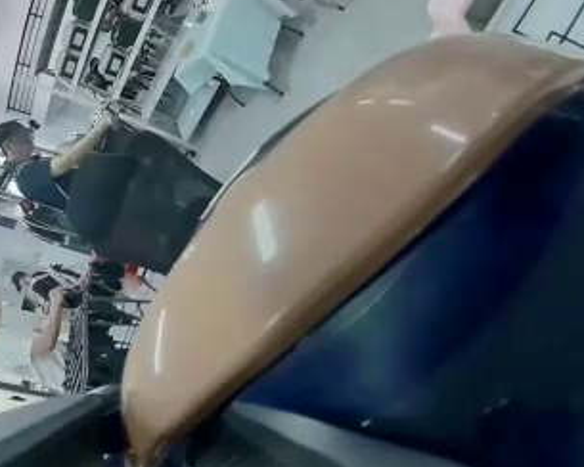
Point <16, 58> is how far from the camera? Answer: The range from the camera to point <16, 58> is 441.2 cm.
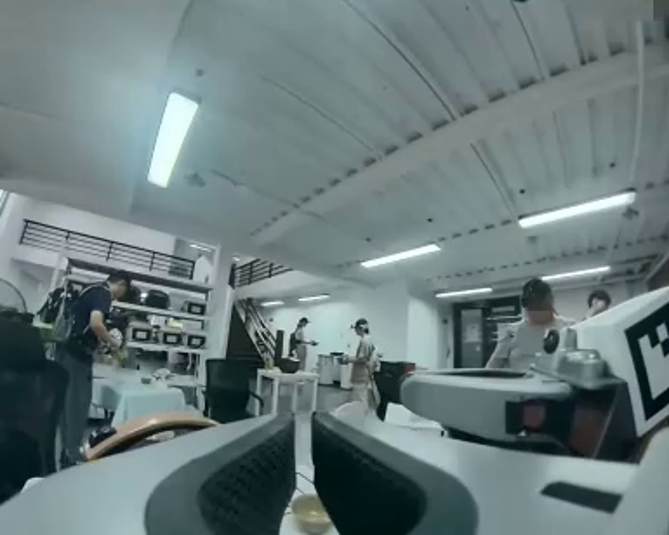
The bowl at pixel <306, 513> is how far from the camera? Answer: The range from the camera to the bowl at pixel <306, 513> is 46.8 cm.
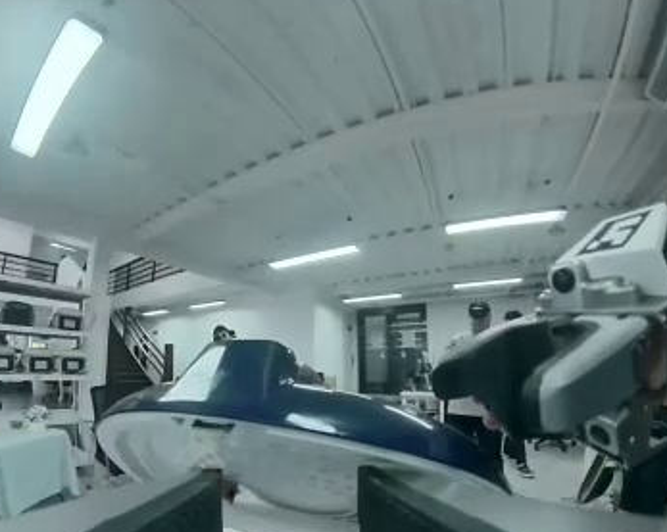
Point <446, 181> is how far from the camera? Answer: The range from the camera to point <446, 181> is 291.3 cm.
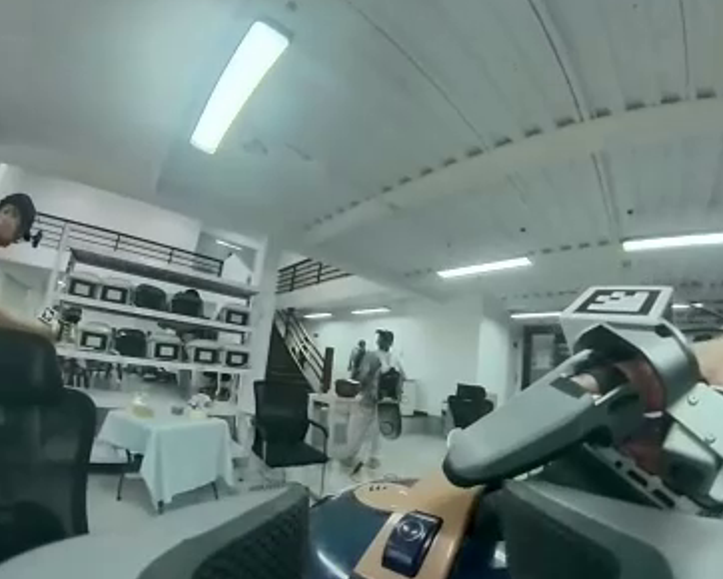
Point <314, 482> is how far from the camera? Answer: The range from the camera to point <314, 482> is 243.1 cm.
